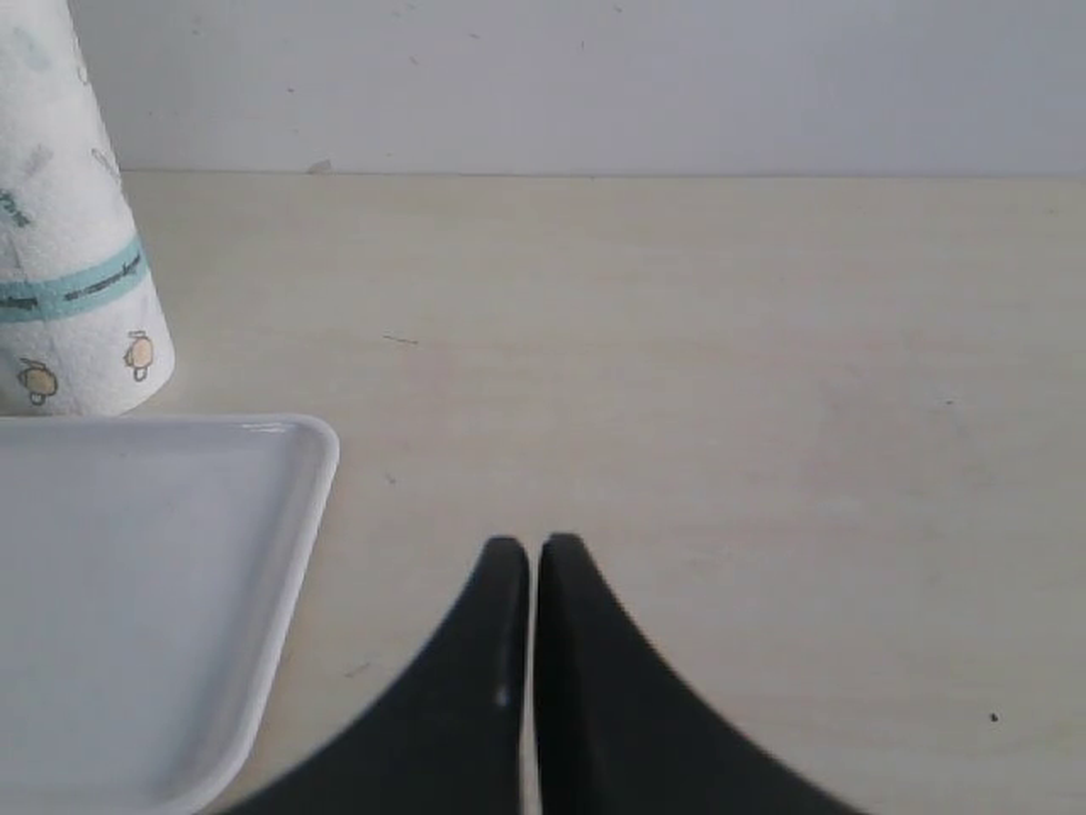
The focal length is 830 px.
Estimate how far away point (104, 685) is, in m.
0.30
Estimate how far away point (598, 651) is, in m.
0.09
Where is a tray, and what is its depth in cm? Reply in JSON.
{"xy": [156, 535], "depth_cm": 35.6}
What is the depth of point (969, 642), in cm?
30.9
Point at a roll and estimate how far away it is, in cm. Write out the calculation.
Location: (85, 338)
Opposite edges: (87, 73), (87, 413)
Size in the image = 413 - 73 = 340 px
Physical size: about 15.9 cm
Distance from the camera = focal length * physical size / size in the image = 830 * 15.9 / 340 = 38.8 cm
